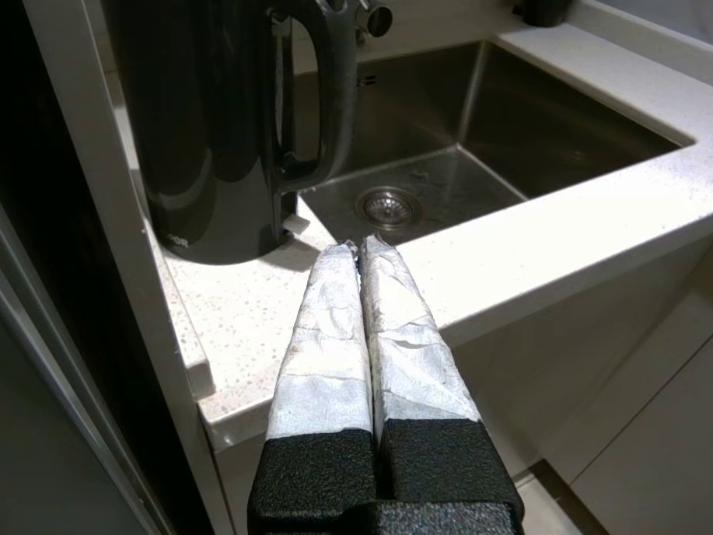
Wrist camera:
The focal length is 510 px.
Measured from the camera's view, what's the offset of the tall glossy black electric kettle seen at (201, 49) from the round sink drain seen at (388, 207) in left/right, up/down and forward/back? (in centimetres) 20.3 cm to the left, 1.3 cm up, 55.5 cm back
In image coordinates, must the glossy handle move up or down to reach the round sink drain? down
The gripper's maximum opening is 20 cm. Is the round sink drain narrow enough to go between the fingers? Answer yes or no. yes
